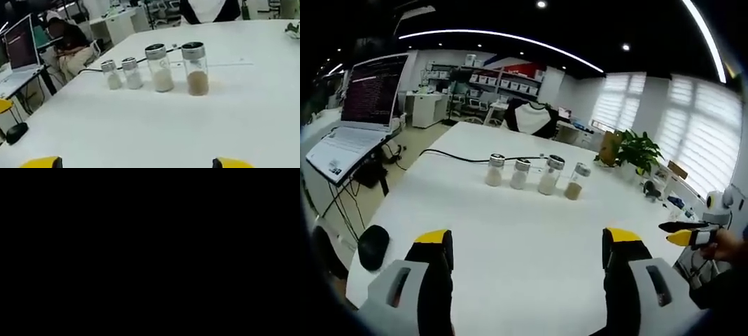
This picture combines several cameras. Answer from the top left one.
the others @ (160, 68) est. width (m): 0.05
the others @ (160, 68) maximum length (m): 0.13
spatial distance the person @ (70, 38) to the others @ (160, 68) (m): 2.05
the person @ (70, 38) vs the others @ (160, 68) nearer: others
